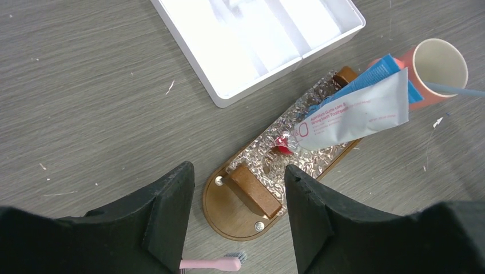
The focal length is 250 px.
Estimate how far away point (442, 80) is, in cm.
34.3
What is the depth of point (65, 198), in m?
0.300
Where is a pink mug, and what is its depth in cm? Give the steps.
Position in the image: (435, 63)
Endpoints: (423, 41), (442, 101)
Size in pixels = √((442 - 423)² + (101 - 41)²) = 63 px
Real size ≈ 8.4 cm
Depth = focal length × real size / size in pixels = 250 × 8.4 / 63 = 33.3 cm
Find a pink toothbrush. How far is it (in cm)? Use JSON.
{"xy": [226, 264], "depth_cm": 19.1}
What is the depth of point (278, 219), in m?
0.312
